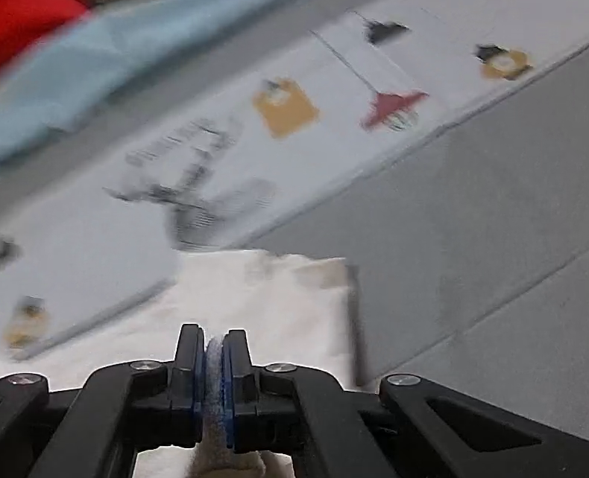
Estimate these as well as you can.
Question: For this image, determine the depth of point (13, 287).
Answer: about 26 inches

Question: For this image, determine the depth of point (394, 39).
Answer: about 26 inches

Question: For this image, determine the depth of point (111, 275).
Answer: about 23 inches

Question: For this image, determine the depth of point (104, 295).
Answer: about 23 inches

